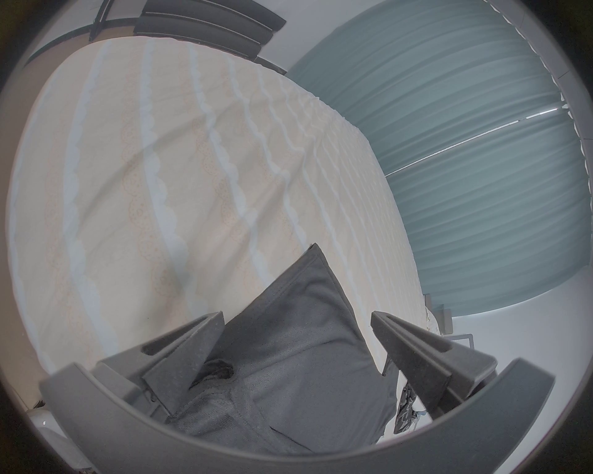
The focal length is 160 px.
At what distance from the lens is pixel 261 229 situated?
0.174m

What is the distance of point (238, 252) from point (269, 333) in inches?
3.38

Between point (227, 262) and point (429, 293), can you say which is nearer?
point (227, 262)

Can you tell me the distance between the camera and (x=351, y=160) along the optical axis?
20.04 inches

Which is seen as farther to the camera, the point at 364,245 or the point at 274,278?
the point at 364,245

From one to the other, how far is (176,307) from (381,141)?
1665 millimetres

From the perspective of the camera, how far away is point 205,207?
135mm

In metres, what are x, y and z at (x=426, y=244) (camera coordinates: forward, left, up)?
(1.261, -1.238, -0.068)

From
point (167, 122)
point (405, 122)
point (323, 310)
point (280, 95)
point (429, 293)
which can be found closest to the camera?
point (167, 122)

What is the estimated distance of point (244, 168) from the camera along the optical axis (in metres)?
0.179

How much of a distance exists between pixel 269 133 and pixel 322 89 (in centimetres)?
177.5

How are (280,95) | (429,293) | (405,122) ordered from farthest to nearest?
(429,293) → (405,122) → (280,95)

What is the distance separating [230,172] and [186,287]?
0.410 feet

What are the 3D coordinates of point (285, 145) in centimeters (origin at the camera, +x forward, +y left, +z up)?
(25.6, 1.8, 16.0)

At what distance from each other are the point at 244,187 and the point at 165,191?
83mm

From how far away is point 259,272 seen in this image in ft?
0.528

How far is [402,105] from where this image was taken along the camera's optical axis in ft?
3.190

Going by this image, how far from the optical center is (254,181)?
0.609 feet

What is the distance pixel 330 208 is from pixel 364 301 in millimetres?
201

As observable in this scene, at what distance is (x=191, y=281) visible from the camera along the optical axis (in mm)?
112

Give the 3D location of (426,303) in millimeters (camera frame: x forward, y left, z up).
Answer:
(1305, -1344, -690)

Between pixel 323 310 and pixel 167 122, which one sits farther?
pixel 323 310

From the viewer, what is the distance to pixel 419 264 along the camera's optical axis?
4.463 ft
